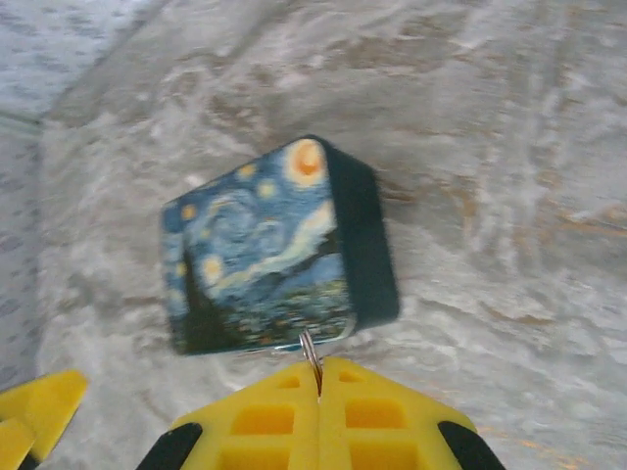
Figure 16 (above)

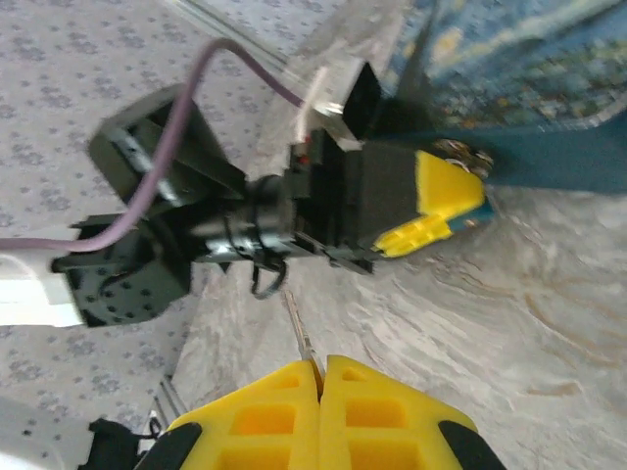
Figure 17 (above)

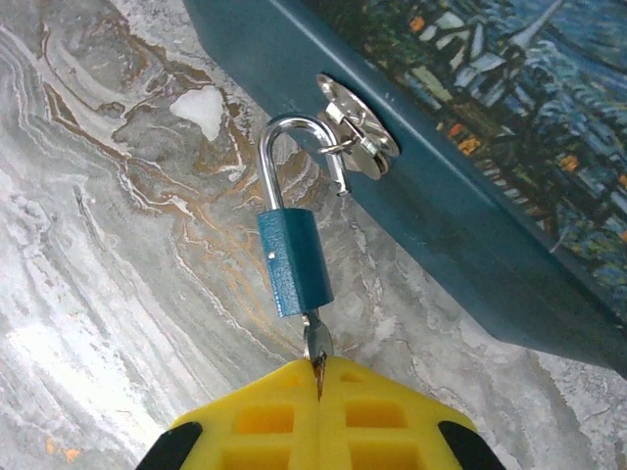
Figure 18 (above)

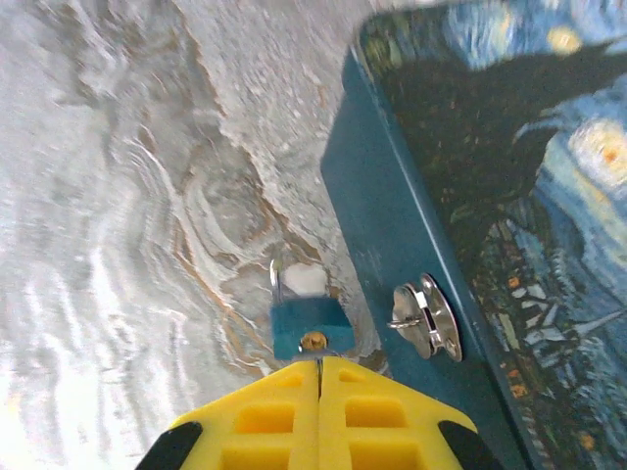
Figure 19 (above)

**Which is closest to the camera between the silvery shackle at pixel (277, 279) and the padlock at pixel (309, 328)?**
padlock

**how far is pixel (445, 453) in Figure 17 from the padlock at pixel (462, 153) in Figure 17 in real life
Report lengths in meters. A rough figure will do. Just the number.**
0.18

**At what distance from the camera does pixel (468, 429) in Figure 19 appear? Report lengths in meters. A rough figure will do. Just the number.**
0.06

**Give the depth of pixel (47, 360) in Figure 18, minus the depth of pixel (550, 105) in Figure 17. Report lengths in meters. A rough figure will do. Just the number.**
-0.02

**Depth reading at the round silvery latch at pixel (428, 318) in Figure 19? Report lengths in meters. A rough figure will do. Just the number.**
0.10

